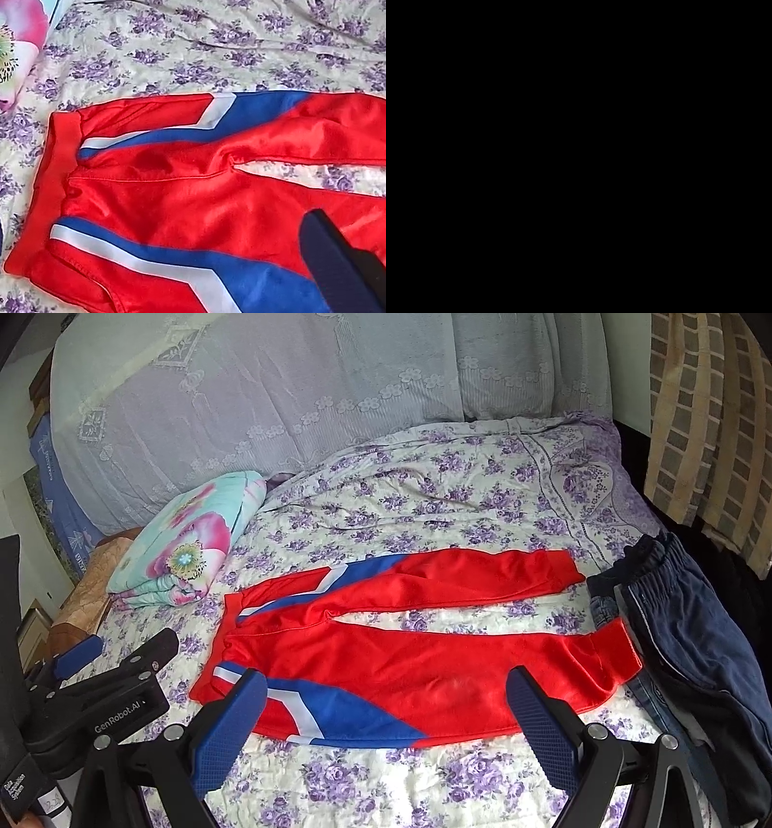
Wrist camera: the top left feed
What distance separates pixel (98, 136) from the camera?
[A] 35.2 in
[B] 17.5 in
[B] 17.5 in
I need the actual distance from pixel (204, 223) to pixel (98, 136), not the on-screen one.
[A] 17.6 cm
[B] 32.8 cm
[A] 17.6 cm
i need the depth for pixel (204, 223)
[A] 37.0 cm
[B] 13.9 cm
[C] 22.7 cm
[A] 37.0 cm
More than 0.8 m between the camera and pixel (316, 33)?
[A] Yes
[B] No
[B] No
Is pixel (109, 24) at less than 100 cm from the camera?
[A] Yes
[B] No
[A] Yes
